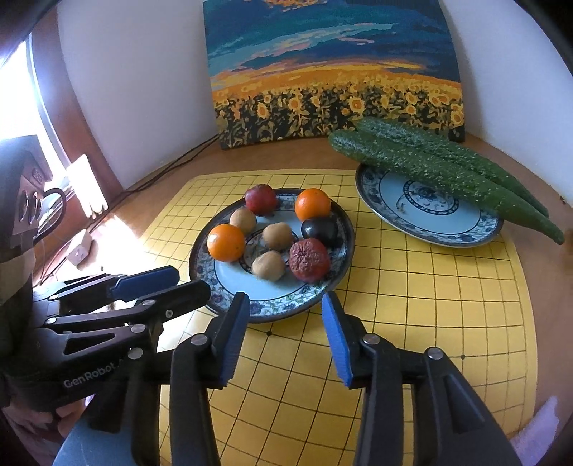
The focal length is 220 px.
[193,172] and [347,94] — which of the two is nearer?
[347,94]

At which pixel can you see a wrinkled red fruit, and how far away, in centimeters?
(309, 260), 14.7 centimeters

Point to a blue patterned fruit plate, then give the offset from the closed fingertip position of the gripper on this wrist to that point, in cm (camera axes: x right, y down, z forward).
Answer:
(307,298), offset (1.3, 0.3, 2.1)

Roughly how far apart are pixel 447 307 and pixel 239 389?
0.524 ft

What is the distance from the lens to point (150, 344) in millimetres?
72

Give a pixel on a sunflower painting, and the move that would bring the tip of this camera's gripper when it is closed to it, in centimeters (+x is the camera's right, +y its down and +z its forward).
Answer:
(332, 72), offset (7.8, -32.9, 16.6)

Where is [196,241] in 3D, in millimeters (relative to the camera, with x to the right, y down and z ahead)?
(-89, 0, 205)

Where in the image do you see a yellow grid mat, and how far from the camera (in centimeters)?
(411, 287), 14.6 centimeters

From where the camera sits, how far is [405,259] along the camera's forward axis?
163mm

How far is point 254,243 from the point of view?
204 mm

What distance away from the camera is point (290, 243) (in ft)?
0.62

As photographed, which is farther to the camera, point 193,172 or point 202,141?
point 202,141

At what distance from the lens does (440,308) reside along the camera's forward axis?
128 mm

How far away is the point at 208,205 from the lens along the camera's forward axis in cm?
27.7

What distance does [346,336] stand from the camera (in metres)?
0.08

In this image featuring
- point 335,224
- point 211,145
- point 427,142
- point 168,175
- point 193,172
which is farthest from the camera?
point 211,145

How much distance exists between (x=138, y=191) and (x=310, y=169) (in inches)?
15.22

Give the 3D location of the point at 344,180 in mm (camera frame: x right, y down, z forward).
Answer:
(69, -73, 252)

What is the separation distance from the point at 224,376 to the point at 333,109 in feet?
1.31

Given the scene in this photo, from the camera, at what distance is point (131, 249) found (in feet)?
0.83

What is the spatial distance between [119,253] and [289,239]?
262 millimetres

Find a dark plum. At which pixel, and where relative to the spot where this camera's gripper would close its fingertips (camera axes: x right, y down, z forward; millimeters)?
(319,229), offset (24, -45, 40)
